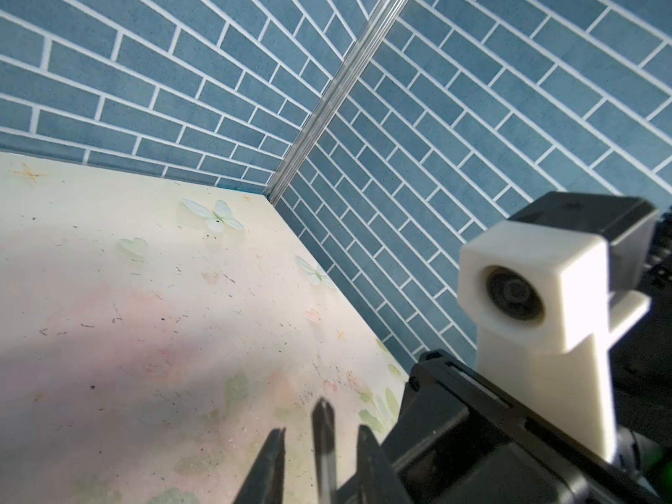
The scene depth at the surface at (527, 131) is 52.4 centimeters.
Judging by eye, the surface at (435, 381) is 13.0 centimeters from the camera.
The depth of the surface at (380, 242) is 65.5 centimeters.
The depth of the surface at (96, 366) is 23.6 centimeters.
Straight-line distance, the surface at (96, 366) to the surface at (435, 381): 28.4 centimeters.
The Euclidean distance from the surface at (380, 242) to the surface at (527, 131) measures 32.2 centimeters.
